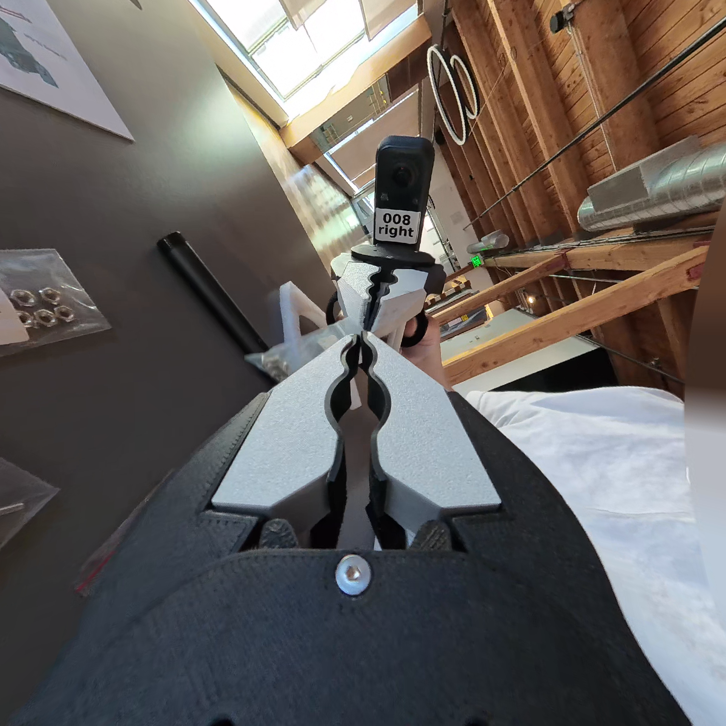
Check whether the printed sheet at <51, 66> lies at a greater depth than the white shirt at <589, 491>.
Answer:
no
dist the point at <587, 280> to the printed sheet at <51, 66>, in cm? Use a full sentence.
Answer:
Measured in 3D, the distance from the point at <587, 280> to the printed sheet at <51, 66> is 491.5 cm.
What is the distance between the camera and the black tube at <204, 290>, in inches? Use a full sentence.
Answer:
The black tube at <204, 290> appears at a camera distance of 8.1 in.
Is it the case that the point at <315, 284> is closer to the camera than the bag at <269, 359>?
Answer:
no
